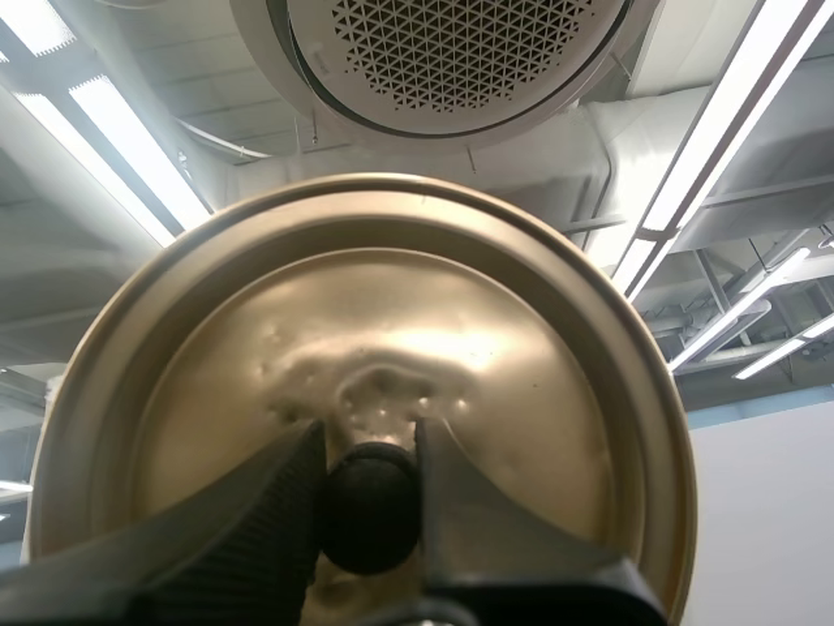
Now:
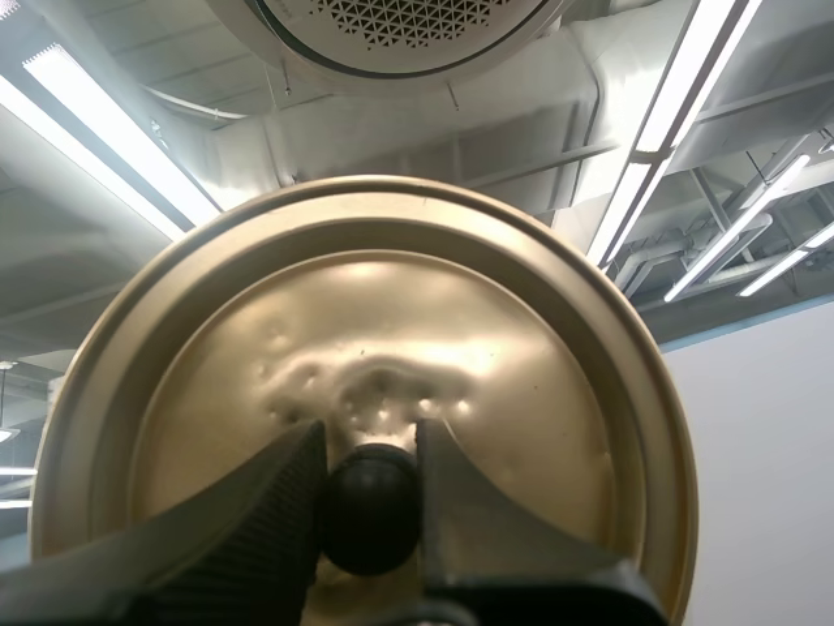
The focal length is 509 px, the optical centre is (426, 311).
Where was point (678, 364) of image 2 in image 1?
hidden
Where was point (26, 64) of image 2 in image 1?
[72, 90]
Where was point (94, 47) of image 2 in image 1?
[136, 79]
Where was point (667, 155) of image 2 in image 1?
[673, 235]
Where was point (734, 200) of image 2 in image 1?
[734, 283]
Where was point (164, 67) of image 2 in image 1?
[199, 103]
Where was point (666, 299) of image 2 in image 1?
hidden
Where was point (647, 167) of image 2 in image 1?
[652, 244]
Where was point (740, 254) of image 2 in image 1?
[738, 337]
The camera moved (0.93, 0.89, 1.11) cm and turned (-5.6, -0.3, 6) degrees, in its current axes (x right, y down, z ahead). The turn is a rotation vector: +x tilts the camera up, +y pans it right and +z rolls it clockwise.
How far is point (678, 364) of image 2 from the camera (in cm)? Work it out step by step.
Same point in image 1: hidden, so can't triangulate
Depth: about 58.2 cm
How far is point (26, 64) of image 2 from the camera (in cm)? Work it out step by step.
Same point in image 1: (72, 90)
Lens distortion: small
Without the rotation = (72, 90) rotated by (5.6, 0.3, -6) degrees = (35, 70)
Disparity in x = 35 - 26 = 9 px, too small to triangulate
Depth: about 117.7 cm
